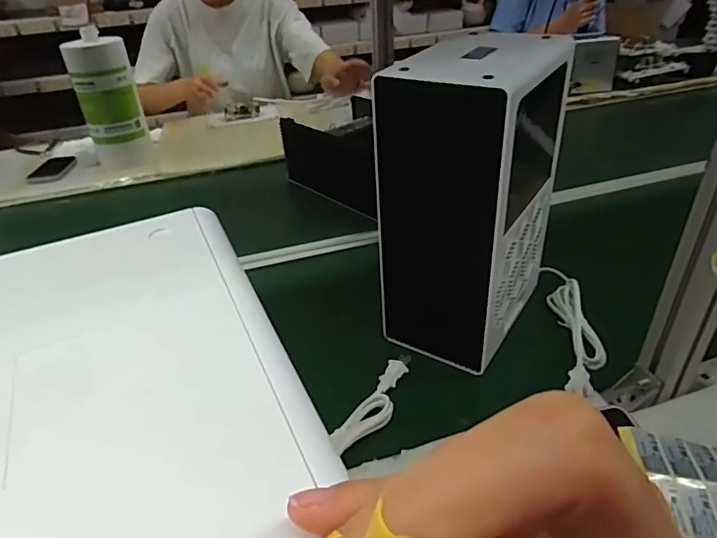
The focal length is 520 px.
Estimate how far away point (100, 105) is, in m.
1.12
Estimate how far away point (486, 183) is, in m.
0.55
